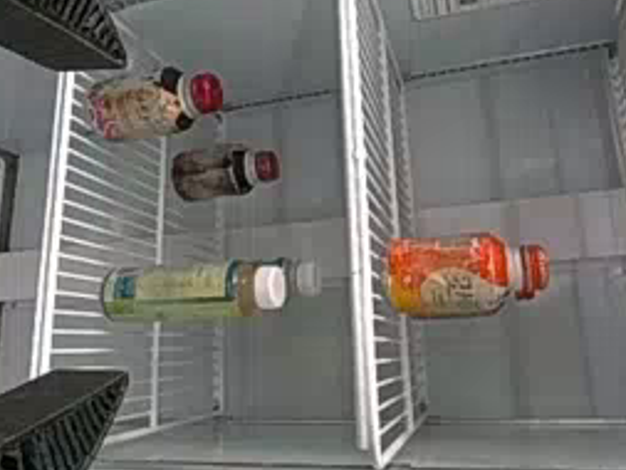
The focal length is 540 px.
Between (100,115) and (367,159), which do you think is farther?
(100,115)

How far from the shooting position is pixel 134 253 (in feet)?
1.907

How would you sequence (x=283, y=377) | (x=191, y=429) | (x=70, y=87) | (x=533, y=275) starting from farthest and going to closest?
1. (x=283, y=377)
2. (x=191, y=429)
3. (x=70, y=87)
4. (x=533, y=275)

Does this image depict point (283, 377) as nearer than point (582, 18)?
No

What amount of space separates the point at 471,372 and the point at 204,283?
39.3cm

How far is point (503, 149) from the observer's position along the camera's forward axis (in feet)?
2.420

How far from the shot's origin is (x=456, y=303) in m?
0.443

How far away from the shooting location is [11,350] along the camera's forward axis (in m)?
0.921

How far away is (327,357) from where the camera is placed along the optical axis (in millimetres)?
752

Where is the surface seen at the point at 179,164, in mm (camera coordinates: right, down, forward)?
(-166, -88, 667)

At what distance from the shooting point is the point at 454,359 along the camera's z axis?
2.348 feet

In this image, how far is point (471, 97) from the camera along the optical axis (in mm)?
756

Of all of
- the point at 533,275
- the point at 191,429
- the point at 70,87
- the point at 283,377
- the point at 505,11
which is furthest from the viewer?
the point at 283,377

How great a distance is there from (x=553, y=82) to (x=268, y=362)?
22.02 inches

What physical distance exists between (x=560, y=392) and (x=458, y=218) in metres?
0.251

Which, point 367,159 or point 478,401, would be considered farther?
point 478,401

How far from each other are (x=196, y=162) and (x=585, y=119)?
1.693 feet

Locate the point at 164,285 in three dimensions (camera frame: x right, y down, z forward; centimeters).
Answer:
(-14.1, 4.8, 51.5)

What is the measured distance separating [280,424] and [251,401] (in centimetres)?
9.7

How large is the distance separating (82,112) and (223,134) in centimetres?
34.2

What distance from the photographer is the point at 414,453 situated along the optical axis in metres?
0.461

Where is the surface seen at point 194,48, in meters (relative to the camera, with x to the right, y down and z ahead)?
(-0.149, -0.235, 0.668)

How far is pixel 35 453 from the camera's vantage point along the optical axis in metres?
0.127
